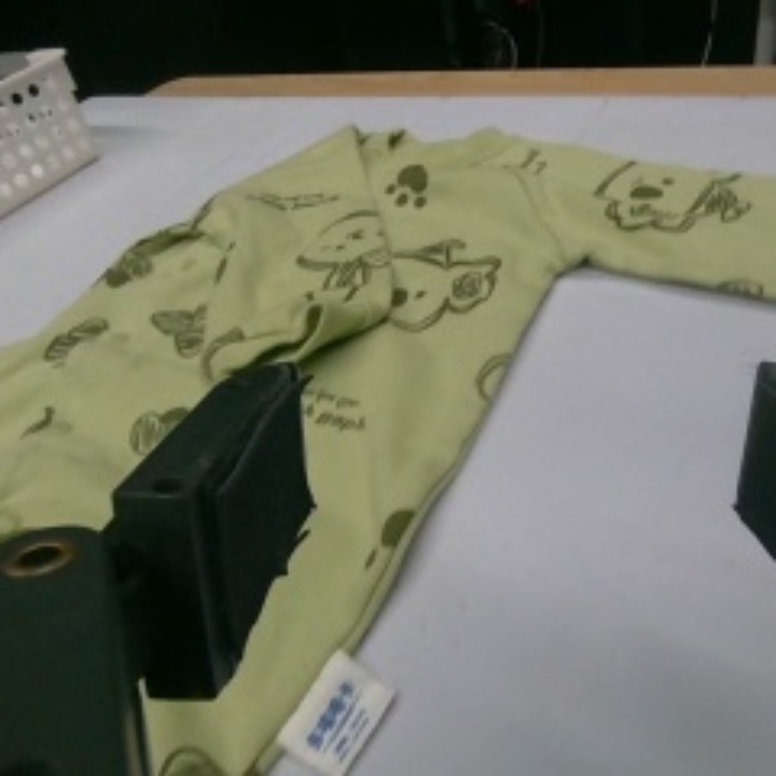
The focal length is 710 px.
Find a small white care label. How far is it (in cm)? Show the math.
Pixel: (334, 722)
Edges: (305, 695), (367, 736)
Size in pixels = sqrt((367 - 305)^2 + (736 - 695)^2) = 74 px
True size ≈ 1.9 cm
Depth = focal length * true size / size in pixels = 710 * 1.9 / 74 = 18.2 cm
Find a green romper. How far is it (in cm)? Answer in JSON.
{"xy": [366, 266], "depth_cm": 32.3}
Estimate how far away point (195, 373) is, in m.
0.296
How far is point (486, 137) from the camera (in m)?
0.392
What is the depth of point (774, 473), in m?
0.089
